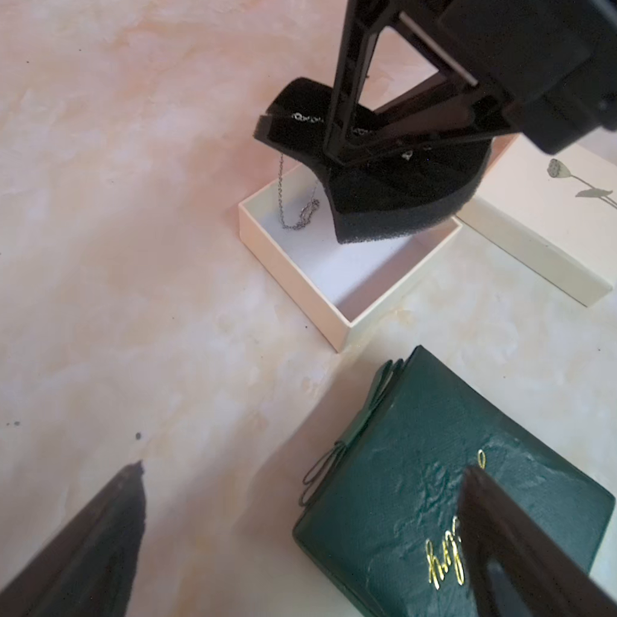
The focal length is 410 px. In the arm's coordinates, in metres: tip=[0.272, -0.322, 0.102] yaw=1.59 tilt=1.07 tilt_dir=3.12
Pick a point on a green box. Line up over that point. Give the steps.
Green box: at (421, 494)
Going straight down, the gripper lands at: (292, 509)
Gap right in the picture ≈ 0.045 m
Gap up in the picture ≈ 0.002 m
Picture right, in the arm's axes = (cos(yaw), sin(yaw)) = (cos(1.59), sin(1.59)) = (-0.019, 1.000)
Picture up, in the arm's axes = (-sin(yaw), cos(yaw)) = (-1.000, -0.019)
Move = gap right * picture right + gap up * picture up = 0.045 * (-0.019, 1.000) + 0.002 * (-1.000, -0.019) = (-0.003, 0.045) m
Goal = tip + move = (0.272, -0.322) + (-0.003, 0.045) = (0.269, -0.277) m
Distance to move = sqrt((-0.003)^2 + 0.045^2) = 0.045 m
Lined up to begin with (within 0.02 m)? 0.045 >= 0.02, so no
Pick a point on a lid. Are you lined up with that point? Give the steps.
Lid: at (552, 224)
Going straight down, the gripper lands at: (292, 509)
Gap right in the picture ≈ 0.145 m
Gap up in the picture ≈ 0.127 m
Picture right, in the arm's axes = (cos(yaw), sin(yaw)) = (cos(1.59), sin(1.59)) = (-0.019, 1.000)
Picture up, in the arm's axes = (-sin(yaw), cos(yaw)) = (-1.000, -0.019)
Move = gap right * picture right + gap up * picture up = 0.145 * (-0.019, 1.000) + 0.127 * (-1.000, -0.019) = (-0.130, 0.143) m
Goal = tip + move = (0.272, -0.322) + (-0.130, 0.143) = (0.142, -0.179) m
Distance to move = sqrt((-0.130)^2 + 0.143^2) = 0.193 m
Lined up (within 0.02 m)? 0.193 >= 0.02, so no
